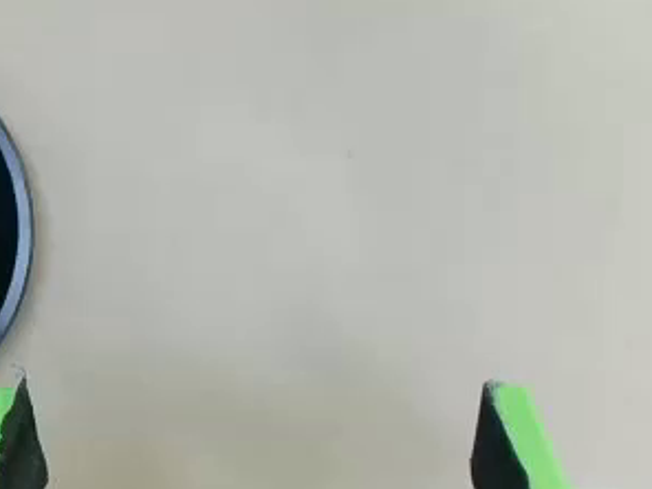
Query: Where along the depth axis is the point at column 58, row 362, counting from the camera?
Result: About 23.6cm.
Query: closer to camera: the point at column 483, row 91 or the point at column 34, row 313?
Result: The point at column 34, row 313.
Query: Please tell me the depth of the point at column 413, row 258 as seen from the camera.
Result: About 26.4cm.
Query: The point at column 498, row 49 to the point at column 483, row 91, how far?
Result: About 1.8cm.
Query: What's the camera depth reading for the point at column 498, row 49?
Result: About 27.8cm.
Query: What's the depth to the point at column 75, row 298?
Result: About 23.8cm.
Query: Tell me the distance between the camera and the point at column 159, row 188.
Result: About 24.7cm.
